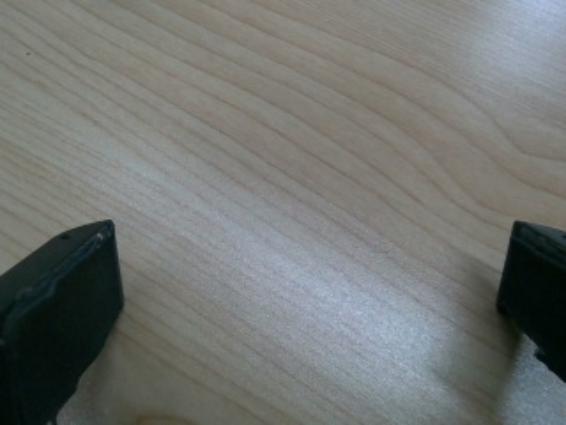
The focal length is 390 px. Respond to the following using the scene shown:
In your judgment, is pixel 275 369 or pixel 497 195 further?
pixel 497 195

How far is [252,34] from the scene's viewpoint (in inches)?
5.53

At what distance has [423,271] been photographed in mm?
102

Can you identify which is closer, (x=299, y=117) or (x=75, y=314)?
(x=75, y=314)

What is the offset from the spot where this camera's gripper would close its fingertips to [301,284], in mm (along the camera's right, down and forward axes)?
(-2, 10, -13)

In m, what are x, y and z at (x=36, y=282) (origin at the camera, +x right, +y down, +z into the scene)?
(-0.039, 0.011, 0.060)

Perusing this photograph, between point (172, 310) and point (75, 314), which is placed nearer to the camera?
point (75, 314)

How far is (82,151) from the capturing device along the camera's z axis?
0.117 metres

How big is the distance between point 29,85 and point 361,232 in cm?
12.1

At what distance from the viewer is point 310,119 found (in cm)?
12.4

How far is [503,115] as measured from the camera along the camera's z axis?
0.125 meters

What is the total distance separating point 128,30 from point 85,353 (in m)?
0.119

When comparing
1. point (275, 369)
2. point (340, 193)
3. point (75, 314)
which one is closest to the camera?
point (75, 314)

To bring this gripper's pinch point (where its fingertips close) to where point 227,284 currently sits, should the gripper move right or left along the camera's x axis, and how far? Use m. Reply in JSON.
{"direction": "left", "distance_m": 0.021}

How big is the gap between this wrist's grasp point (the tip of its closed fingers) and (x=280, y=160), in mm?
26

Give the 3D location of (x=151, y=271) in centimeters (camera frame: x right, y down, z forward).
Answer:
(-3.5, 1.6, 10.1)

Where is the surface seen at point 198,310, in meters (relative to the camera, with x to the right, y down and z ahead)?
(-0.021, 0.025, 0.096)

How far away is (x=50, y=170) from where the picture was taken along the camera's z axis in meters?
0.114

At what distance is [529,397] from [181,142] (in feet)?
0.373

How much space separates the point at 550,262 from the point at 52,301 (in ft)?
0.287

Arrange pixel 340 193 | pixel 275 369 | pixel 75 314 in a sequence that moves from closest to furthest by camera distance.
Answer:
pixel 75 314 → pixel 275 369 → pixel 340 193

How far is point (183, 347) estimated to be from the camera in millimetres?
93

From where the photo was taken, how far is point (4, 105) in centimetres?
12.5

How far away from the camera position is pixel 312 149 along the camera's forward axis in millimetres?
118

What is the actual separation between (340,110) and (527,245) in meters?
0.070

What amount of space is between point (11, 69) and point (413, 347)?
0.514 ft

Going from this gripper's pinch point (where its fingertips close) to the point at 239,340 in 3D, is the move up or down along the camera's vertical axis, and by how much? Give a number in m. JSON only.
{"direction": "down", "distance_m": 0.023}
